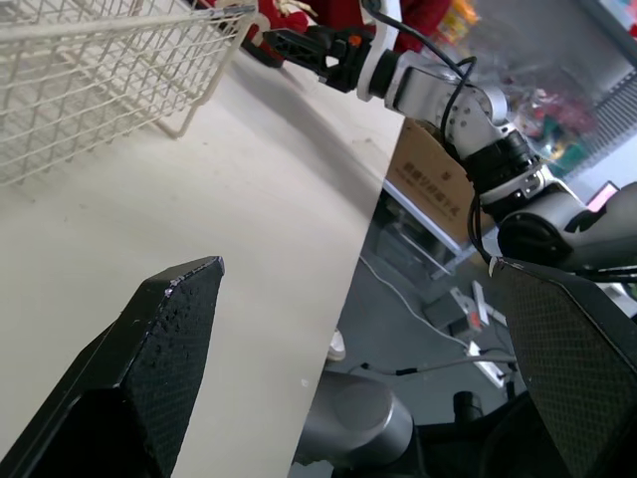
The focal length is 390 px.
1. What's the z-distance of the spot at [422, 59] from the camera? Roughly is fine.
38 cm
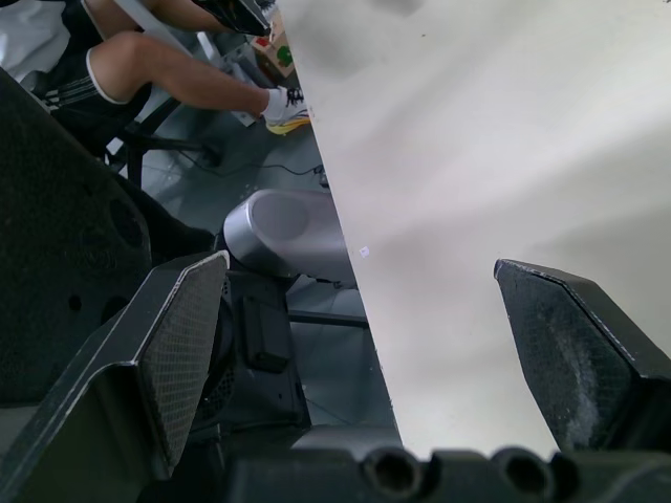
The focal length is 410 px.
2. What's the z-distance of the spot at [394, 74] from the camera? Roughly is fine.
21 cm
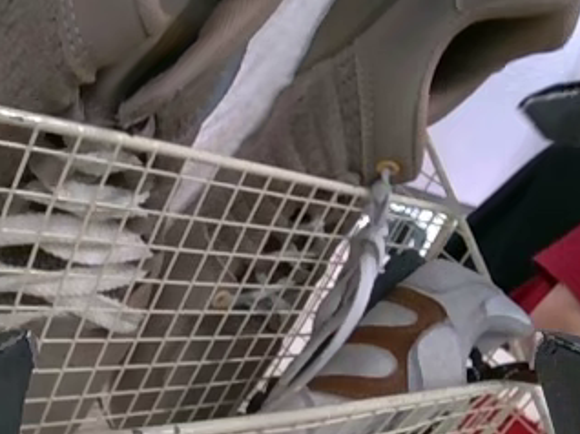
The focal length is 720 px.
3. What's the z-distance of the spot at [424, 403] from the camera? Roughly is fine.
25 cm
